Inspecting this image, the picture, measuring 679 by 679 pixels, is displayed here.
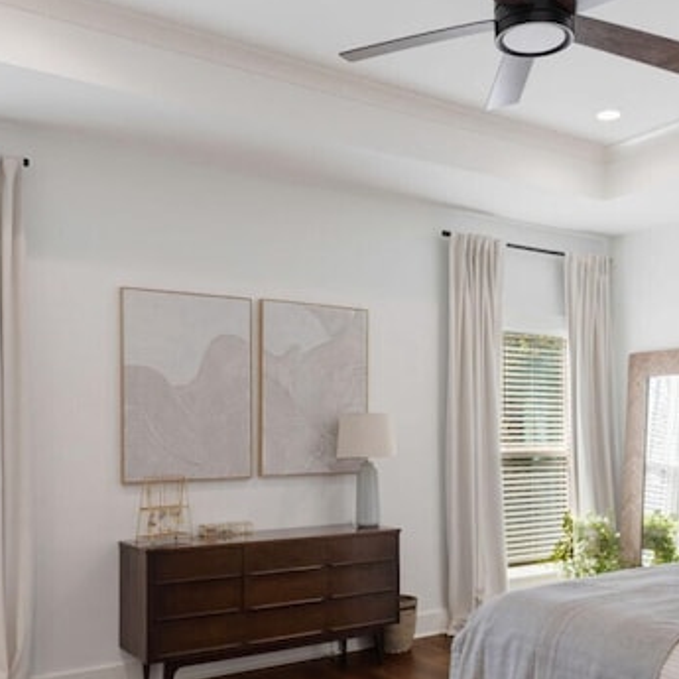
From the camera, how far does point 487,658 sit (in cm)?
235

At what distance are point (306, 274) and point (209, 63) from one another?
134cm

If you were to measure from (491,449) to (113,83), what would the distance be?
3003 mm

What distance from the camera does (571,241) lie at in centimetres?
613

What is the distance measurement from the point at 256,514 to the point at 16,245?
1.77 metres

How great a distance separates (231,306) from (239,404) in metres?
0.52

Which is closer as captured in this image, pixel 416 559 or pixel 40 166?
pixel 40 166

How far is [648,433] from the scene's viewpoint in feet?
18.9

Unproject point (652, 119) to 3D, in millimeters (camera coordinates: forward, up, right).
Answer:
(4693, 1191, 1700)

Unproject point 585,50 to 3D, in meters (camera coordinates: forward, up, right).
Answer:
(3.92, 1.28, 1.10)

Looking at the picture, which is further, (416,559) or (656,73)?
(416,559)

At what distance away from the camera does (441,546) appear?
5.32 m

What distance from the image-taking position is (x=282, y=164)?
474 centimetres

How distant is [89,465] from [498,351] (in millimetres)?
2597

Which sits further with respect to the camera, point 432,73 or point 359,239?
point 359,239

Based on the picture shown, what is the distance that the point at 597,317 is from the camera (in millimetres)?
6087

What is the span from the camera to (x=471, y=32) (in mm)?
3045

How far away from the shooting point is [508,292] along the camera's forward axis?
584cm

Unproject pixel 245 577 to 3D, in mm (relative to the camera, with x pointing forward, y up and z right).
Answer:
(4230, -1164, -456)

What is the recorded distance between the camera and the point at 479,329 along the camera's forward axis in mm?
5514

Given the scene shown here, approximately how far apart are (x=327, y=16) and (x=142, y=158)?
1.35 m
